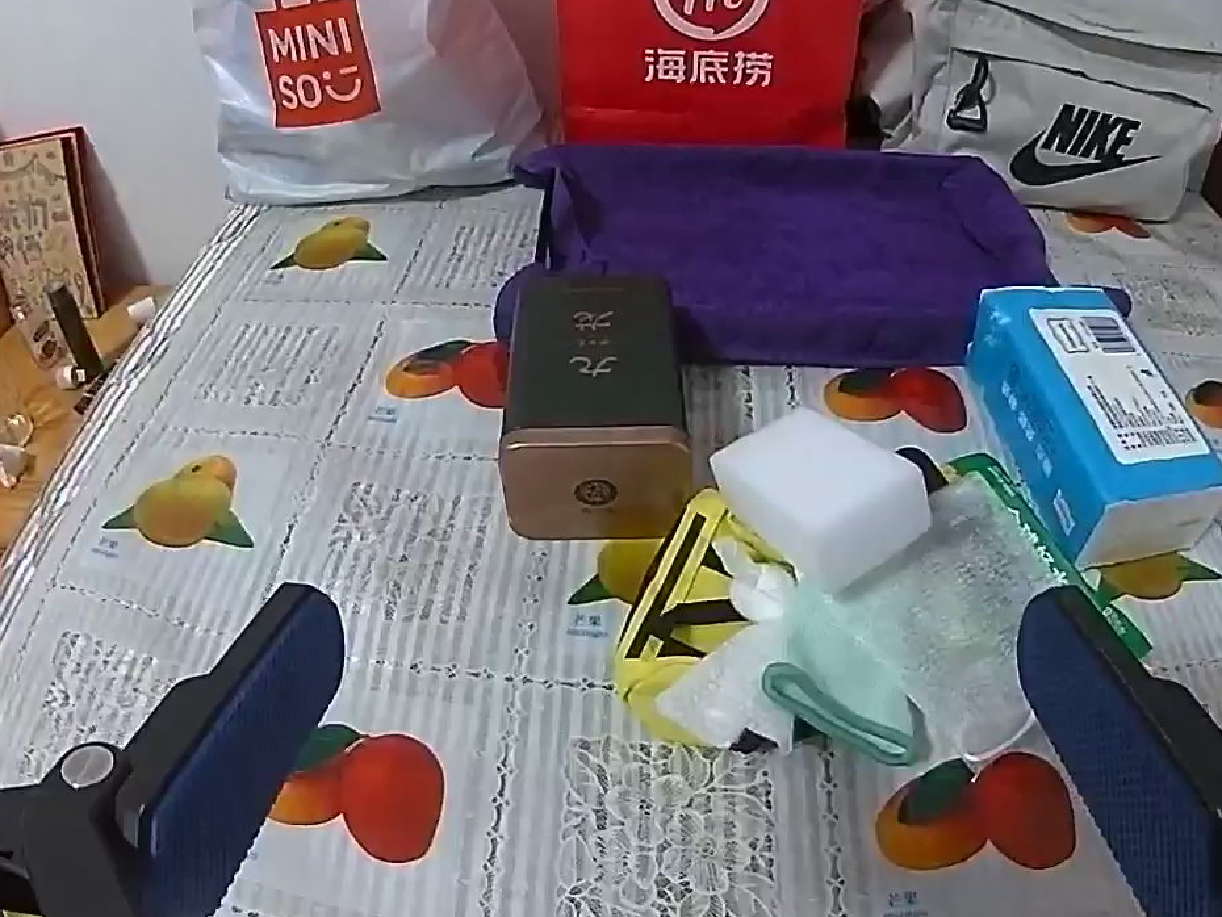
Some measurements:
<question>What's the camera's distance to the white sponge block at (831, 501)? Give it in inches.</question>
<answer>10.9 in</answer>
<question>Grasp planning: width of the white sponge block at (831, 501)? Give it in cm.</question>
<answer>5.7 cm</answer>
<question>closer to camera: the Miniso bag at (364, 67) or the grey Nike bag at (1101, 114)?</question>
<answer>The Miniso bag</answer>
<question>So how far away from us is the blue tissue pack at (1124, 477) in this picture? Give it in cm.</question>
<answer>32.9 cm</answer>
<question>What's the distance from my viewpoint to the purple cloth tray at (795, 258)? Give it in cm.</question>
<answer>54.5 cm</answer>
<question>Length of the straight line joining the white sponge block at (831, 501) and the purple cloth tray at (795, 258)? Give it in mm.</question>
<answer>295 mm</answer>
